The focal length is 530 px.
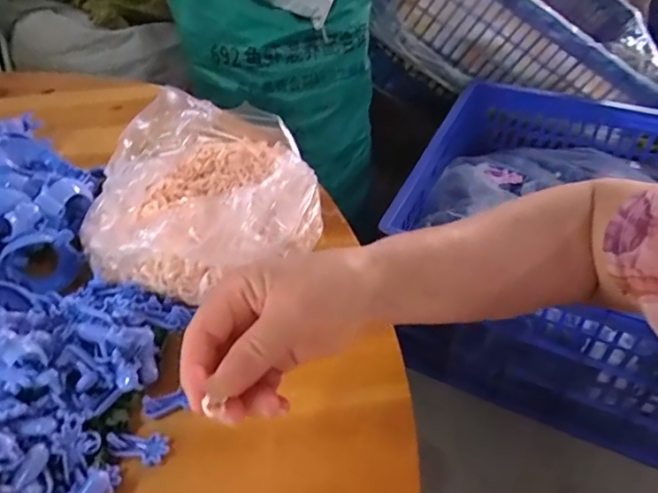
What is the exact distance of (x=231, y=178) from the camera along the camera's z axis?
51.0cm

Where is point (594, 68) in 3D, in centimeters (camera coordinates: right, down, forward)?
(64.4, -43.2, 128.3)

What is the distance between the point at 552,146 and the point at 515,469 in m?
0.792

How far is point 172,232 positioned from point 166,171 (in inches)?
5.54

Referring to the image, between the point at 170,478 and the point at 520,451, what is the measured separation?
37.60 inches

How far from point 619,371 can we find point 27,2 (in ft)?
4.882

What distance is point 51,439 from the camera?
0.324m

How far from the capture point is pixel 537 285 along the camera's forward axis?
0.364 m

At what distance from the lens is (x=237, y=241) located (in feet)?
1.300

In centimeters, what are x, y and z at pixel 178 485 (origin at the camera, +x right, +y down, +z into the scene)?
(-9.5, 15.0, 33.2)

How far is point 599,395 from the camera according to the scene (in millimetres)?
1005

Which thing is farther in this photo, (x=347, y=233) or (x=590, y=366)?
(x=590, y=366)

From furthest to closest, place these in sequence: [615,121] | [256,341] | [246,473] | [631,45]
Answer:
[631,45] → [615,121] → [246,473] → [256,341]

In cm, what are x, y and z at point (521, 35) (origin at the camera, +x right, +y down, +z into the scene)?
(45.6, -50.0, 125.6)

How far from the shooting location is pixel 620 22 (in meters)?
1.577

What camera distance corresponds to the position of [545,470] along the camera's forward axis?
3.528 ft

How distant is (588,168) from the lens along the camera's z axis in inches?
49.03

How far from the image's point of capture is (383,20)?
133.9 centimetres

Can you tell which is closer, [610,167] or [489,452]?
[489,452]

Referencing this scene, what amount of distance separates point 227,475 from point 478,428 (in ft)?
3.014

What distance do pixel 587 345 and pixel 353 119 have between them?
0.641 metres

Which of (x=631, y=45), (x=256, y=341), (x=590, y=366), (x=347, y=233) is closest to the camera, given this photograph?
(x=256, y=341)

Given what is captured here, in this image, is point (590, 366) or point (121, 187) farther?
point (590, 366)
